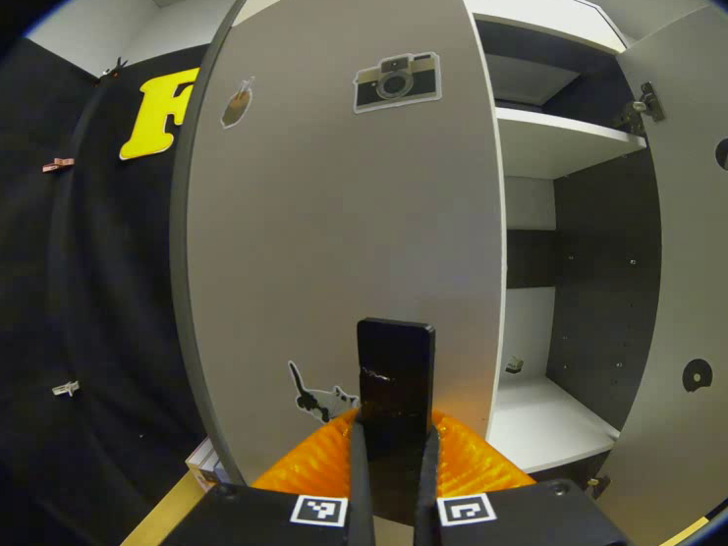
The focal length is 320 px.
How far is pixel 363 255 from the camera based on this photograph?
0.18 m

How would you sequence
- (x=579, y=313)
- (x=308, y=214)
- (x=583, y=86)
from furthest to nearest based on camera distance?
(x=579, y=313) → (x=583, y=86) → (x=308, y=214)

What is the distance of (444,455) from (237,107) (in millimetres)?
305

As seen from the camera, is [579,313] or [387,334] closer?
[387,334]

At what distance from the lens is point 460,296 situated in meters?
0.15

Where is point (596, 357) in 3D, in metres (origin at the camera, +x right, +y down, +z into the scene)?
(0.371, 0.157, 0.387)

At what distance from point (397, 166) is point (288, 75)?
0.14 m

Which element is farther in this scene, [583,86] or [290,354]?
[583,86]

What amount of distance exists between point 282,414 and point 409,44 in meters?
0.32

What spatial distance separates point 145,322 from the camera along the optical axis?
0.68m

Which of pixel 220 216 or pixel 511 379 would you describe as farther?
pixel 511 379

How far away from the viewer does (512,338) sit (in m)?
0.57

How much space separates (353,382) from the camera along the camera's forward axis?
0.19 meters

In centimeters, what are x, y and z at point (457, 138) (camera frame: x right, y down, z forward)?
(4.8, -8.1, 14.7)

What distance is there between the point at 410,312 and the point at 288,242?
0.314 ft

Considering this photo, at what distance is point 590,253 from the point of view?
0.42 m

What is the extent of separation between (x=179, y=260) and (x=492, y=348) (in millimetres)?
265

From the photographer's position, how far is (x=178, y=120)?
0.64 m

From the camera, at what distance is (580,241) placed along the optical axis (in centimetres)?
45.0

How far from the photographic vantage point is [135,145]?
2.065ft

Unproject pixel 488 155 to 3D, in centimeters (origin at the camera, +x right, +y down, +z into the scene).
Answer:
(6.3, -6.8, 14.1)

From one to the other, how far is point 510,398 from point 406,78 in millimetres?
581

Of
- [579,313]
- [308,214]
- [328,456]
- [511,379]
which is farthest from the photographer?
[511,379]
